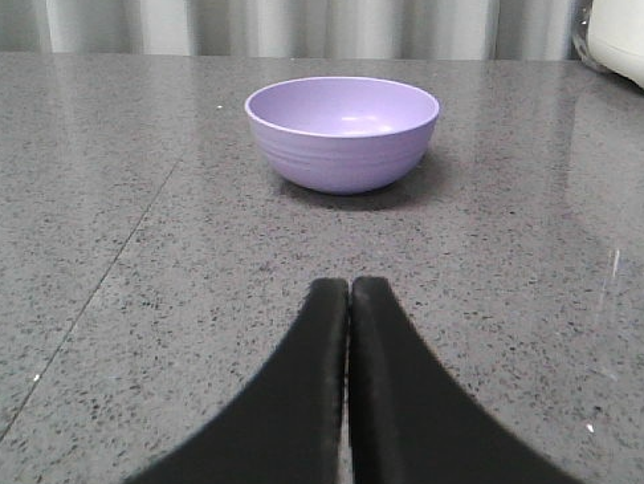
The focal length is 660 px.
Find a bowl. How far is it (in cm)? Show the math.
Position in the image: (366, 149)
Edge pixels: (253, 135), (429, 135)
Span in the image = 429 - 253 = 176 px
Real span ≈ 11.3 cm
Distance from the camera = focal length * real span / span in the image = 660 * 11.3 / 176 = 42.4 cm
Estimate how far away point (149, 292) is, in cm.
34.0
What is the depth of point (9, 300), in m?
0.333
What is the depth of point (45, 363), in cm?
28.9
